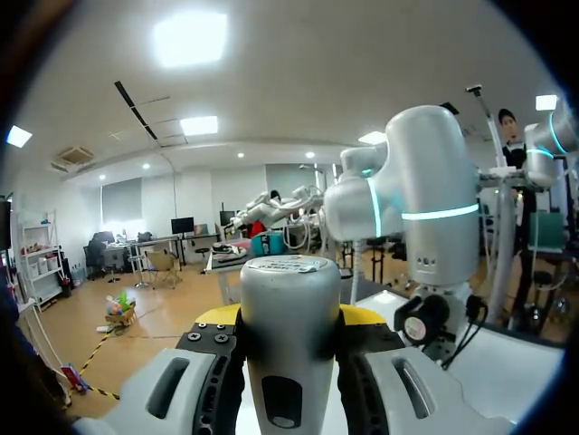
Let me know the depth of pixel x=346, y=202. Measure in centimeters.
Looks like 24.9 cm.
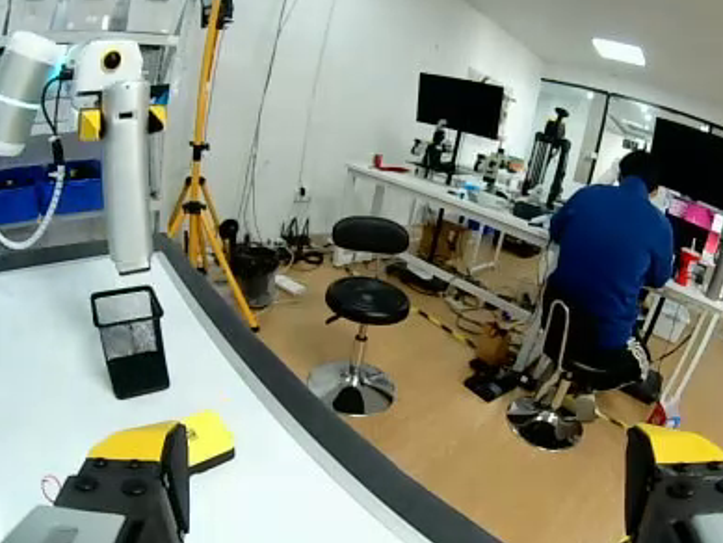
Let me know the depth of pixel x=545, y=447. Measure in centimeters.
Looks like 137.3 cm.
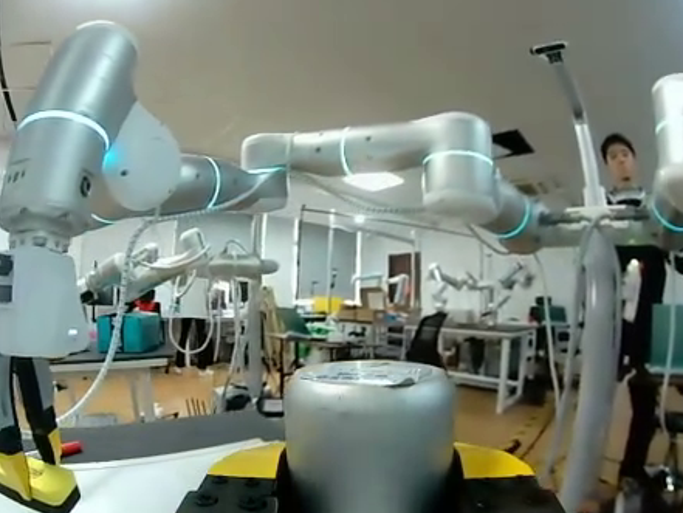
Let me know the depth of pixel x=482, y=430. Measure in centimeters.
Looks like 205.9 cm.
